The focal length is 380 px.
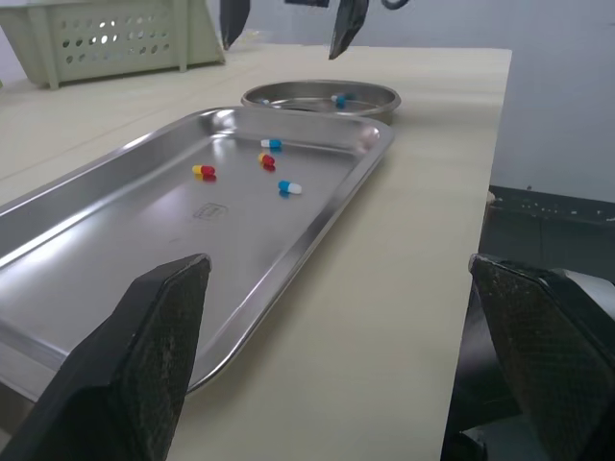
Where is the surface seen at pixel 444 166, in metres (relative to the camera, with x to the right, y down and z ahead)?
(0.109, -0.052, 0.304)

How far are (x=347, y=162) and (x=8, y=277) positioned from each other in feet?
0.82

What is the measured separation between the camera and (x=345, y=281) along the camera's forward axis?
20.2cm

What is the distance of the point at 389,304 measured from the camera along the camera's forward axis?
188mm

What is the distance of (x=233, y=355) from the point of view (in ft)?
0.47

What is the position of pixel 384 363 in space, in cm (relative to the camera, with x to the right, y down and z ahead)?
(3.2, 5.7, 16.1)

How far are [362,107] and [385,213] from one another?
232 mm

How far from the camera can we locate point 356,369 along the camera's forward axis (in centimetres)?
15.9

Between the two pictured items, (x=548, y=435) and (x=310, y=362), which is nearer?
(x=548, y=435)

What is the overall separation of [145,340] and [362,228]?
0.619 feet

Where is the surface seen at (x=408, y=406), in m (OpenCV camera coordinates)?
(0.039, 0.068, 0.145)

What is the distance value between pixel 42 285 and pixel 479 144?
1.149 feet

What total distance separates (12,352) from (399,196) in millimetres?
230

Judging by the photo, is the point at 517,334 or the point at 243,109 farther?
the point at 243,109

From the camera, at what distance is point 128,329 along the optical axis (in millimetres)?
62

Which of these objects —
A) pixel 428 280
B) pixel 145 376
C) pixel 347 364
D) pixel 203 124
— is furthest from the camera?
pixel 203 124

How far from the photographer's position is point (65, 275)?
221 mm

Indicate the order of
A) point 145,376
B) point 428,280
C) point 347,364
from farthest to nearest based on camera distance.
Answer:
point 428,280, point 347,364, point 145,376

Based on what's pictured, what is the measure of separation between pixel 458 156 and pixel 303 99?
8.82 inches

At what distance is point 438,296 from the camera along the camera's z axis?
0.626 ft

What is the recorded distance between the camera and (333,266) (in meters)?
0.21

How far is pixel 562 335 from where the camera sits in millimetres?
66

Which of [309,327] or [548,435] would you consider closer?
[548,435]
